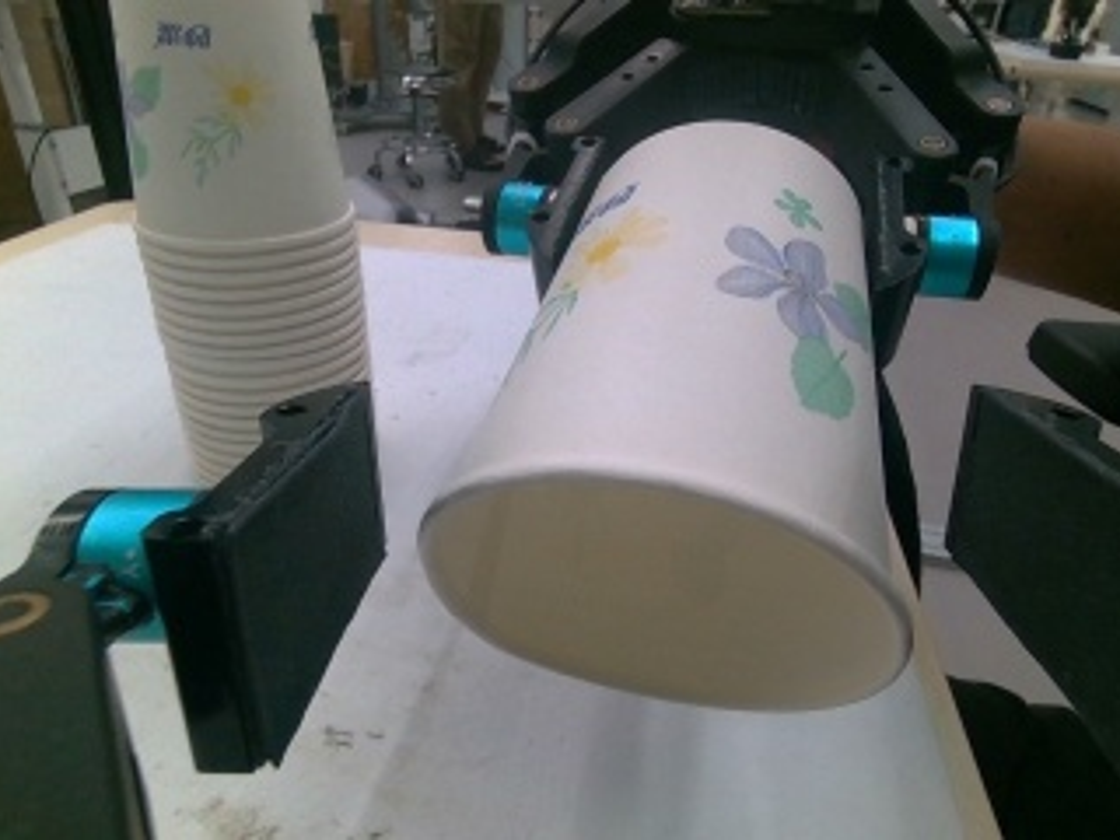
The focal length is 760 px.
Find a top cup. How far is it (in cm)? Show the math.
Pixel: (236, 159)
Edge pixels: (126, 128), (328, 103)
Size in pixels = √((328 − 126)² + (128 − 103)²) = 204 px
Physical size ≈ 6.0 cm
Depth = focal length × physical size / size in pixels = 760 × 6.0 / 204 = 22.4 cm
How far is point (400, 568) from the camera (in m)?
0.260
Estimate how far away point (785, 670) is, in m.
0.101
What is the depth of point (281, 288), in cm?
25.0
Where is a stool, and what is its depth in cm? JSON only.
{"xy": [414, 148], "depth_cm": 298.5}
